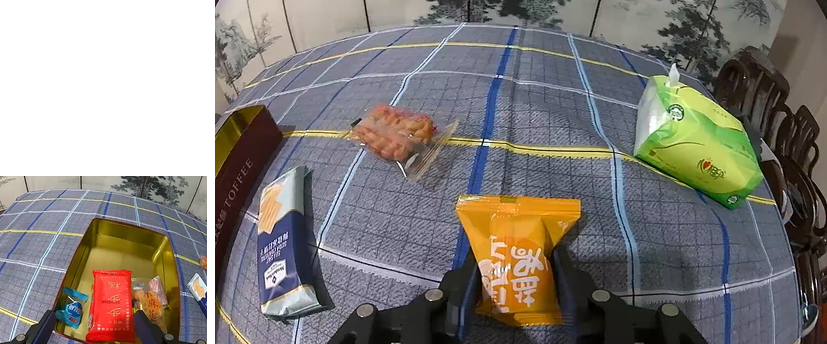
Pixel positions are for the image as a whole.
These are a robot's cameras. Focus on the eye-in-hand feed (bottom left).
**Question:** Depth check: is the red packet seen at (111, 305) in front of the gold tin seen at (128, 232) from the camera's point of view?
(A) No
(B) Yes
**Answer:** (B) Yes

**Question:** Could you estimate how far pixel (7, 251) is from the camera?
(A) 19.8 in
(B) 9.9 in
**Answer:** (B) 9.9 in

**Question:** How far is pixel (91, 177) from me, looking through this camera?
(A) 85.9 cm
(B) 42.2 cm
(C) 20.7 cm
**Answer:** (A) 85.9 cm

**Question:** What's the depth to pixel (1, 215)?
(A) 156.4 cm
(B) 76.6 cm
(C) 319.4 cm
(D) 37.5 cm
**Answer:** (D) 37.5 cm

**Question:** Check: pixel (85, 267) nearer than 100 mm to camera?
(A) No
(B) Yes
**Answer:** (A) No

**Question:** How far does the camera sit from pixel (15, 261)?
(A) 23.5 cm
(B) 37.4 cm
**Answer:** (A) 23.5 cm

